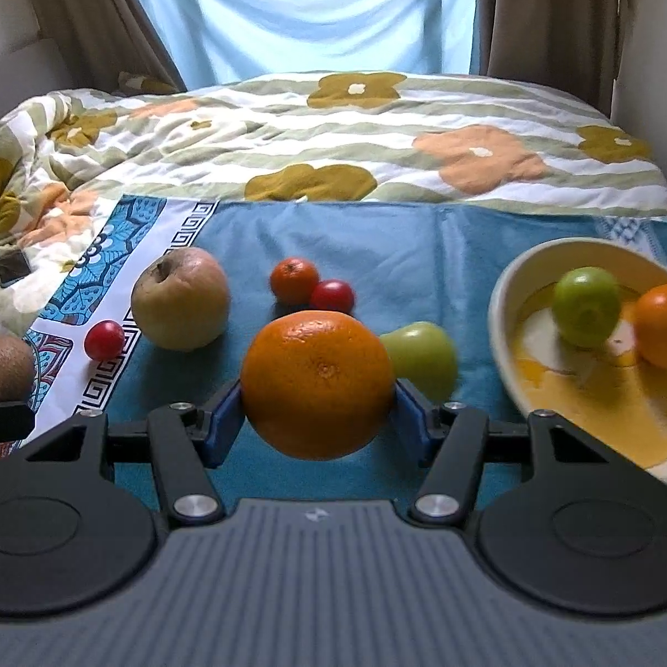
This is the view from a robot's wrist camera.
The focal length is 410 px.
> Farther one, the blue cloth located at x=234, y=16 or the yellow bowl?
the blue cloth
> How broad is the large orange located at x=316, y=377?
1.9 in
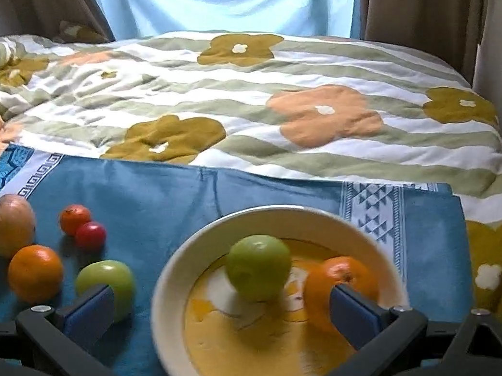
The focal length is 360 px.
> Farther one, the green apple located at x=258, y=264 or the yellow bowl?
the yellow bowl
> How broad is the green apple located at x=258, y=264?
2.0 in
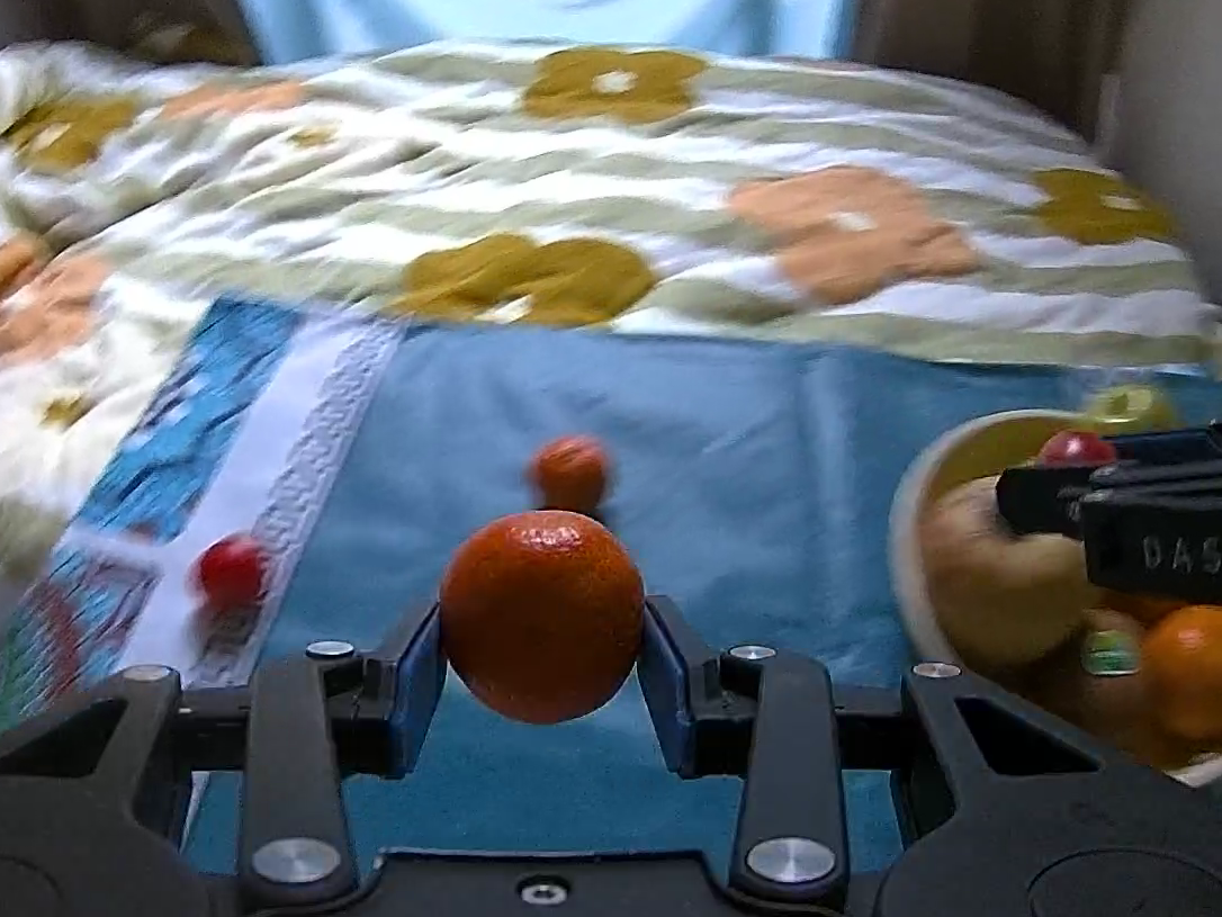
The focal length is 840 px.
> Farther one, the red fruit located at x=230, y=571 or the orange located at x=542, y=601?
the red fruit
> How broad is the orange located at x=542, y=601?
1.3 in
